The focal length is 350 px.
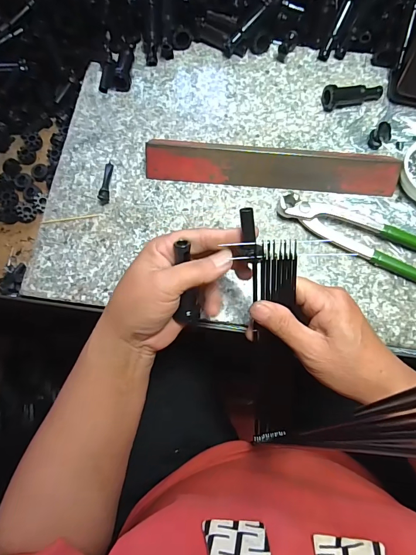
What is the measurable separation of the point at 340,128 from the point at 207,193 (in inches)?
6.85

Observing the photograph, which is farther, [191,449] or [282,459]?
[191,449]

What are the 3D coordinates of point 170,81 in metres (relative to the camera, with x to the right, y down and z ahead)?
(-0.045, -0.234, 0.424)

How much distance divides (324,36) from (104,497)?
0.54 meters

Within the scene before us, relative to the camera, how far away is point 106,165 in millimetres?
382

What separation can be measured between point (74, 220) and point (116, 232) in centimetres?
4.8

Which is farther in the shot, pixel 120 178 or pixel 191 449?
pixel 191 449

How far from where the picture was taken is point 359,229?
366 millimetres

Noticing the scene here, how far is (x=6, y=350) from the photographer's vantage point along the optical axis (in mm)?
1084

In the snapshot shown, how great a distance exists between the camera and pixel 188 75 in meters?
0.43

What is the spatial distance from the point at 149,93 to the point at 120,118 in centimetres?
4.9

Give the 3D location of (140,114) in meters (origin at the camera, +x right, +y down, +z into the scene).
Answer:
(-0.078, -0.188, 0.409)

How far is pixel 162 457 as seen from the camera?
422mm

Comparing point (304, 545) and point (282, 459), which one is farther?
point (282, 459)

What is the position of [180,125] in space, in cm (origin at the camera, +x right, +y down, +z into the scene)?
(-3.2, -17.4, 40.4)

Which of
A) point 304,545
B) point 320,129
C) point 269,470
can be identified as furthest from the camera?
point 320,129

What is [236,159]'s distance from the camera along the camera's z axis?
365 mm

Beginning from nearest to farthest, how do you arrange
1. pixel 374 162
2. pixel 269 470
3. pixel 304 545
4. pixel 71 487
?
pixel 304 545 → pixel 71 487 → pixel 269 470 → pixel 374 162

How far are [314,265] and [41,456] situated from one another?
11.47 inches

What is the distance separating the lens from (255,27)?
415 millimetres

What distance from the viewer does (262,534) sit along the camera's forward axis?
0.742 feet

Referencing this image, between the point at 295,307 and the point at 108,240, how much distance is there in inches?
7.83

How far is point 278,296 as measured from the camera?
27.5 cm
